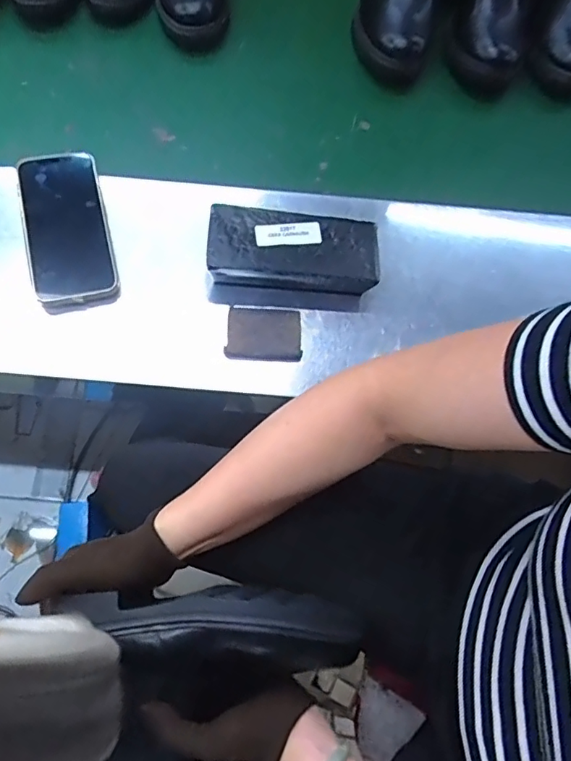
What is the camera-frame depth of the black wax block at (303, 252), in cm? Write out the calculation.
Edges: (207, 245), (379, 264)
Physical span across the line of sight ≈ 16.6 cm
Span in pixels = sqrt((379 - 207)^2 + (264 - 245)^2) = 173 px
Focal length ≈ 520 px
Distance from the camera = focal length * physical span / span in pixels = 520 * 16.6 / 173 = 49.9 cm
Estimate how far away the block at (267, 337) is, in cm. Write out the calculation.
Edges: (227, 334), (301, 334)
Physical span across the line of sight ≈ 7.0 cm
Span in pixels = 301 - 227 = 74 px
Distance from the camera = focal length * physical span / span in pixels = 520 * 7.0 / 74 = 49.2 cm
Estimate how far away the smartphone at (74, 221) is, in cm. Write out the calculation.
Edges: (56, 154), (81, 305)
Physical span across the line of sight ≈ 14.9 cm
Span in pixels = sqrt((81 - 56)^2 + (305 - 154)^2) = 153 px
Distance from the camera = focal length * physical span / span in pixels = 520 * 14.9 / 153 = 50.6 cm
